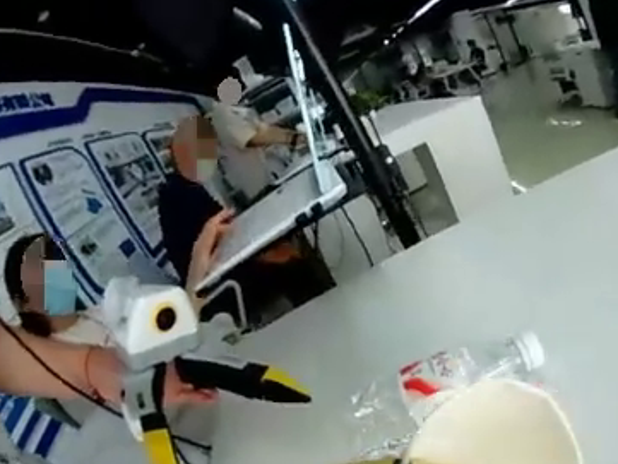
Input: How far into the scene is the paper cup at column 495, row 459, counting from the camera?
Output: 0.3 feet
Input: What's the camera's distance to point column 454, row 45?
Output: 15.8 feet
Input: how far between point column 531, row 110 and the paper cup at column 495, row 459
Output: 16.3 feet
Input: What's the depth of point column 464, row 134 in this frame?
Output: 5.8 feet
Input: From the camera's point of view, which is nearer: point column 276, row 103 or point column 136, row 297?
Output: Point column 136, row 297
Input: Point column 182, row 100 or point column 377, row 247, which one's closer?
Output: Point column 377, row 247
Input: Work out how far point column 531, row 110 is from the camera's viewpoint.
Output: 12.6 feet
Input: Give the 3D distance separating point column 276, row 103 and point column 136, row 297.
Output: 17.2 feet
